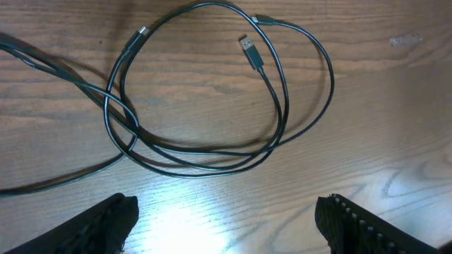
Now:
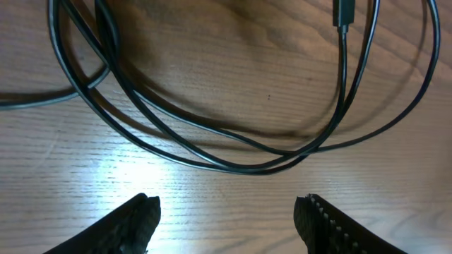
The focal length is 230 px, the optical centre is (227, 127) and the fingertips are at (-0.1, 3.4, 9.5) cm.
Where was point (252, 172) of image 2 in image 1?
[238, 170]
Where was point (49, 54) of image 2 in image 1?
[106, 140]
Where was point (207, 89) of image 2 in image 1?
[192, 131]
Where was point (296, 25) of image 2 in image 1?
[231, 78]
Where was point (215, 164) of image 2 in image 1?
[212, 172]
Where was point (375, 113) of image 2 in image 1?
[312, 108]
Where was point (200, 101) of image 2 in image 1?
[191, 139]
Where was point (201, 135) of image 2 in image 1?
[198, 158]
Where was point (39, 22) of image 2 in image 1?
[98, 127]
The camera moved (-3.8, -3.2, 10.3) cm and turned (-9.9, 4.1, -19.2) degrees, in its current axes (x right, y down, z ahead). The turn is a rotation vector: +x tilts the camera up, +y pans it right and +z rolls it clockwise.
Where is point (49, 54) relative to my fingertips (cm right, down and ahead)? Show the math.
Same point in image 1: (106, 140)
Lens distortion: small
Without the rotation = (106, 140) rotated by (9.9, -4.1, 19.2) degrees = (91, 54)
Shift in x = 91 - 49 = 42 px
Pixels from centre = 91 - 227 = -136 px
Depth = (focal length * move right - pixels from centre * move ahead) / shift = (230 * (-3.8) - (-136) * 10.3) / 42 = (-874 - (-1400.8)) / 42 = 526.8 / 42 = 12.5 cm
Right of the camera = (x - centre x) * depth / focal length = (49 - 227) * 12.5 / 230 = -9.7 cm
Down from the camera = (y - centre y) * depth / focal length = (54 - 127) * 12.5 / 230 = -4.0 cm
From the fingertips = (right, down, depth) - fingertips = (-9.7, -4.0, 12.5) - (-0.1, 3.4, 9.5) = (-9.6, -7.4, 3.0) cm
Between the fingers? no
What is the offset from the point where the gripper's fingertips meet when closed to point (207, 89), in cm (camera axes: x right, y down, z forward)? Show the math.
Same point in image 1: (192, 131)
Lens distortion: small
Without the rotation = (192, 131) rotated by (9.9, -4.1, 19.2) degrees = (182, 77)
Shift in x = 182 - 207 = -25 px
Pixels from centre = 182 - 227 = -45 px
Depth = (focal length * move right - pixels from centre * move ahead) / shift = (230 * (-3.8) - (-45) * 10.3) / (-25) = (-874 - (-463.5)) / (-25) = -410.5 / (-25) = 16.4 cm
Right of the camera = (x - centre x) * depth / focal length = (207 - 227) * 16.4 / 230 = -1.4 cm
Down from the camera = (y - centre y) * depth / focal length = (89 - 127) * 16.4 / 230 = -2.7 cm
From the fingertips = (right, down, depth) - fingertips = (-1.4, -2.7, 16.4) - (-0.1, 3.4, 9.5) = (-1.3, -6.1, 6.9) cm
Between the fingers? no
